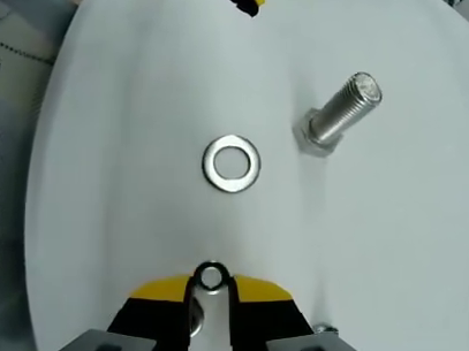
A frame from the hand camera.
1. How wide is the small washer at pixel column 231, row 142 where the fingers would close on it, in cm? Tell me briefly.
It measures about 3.5 cm.
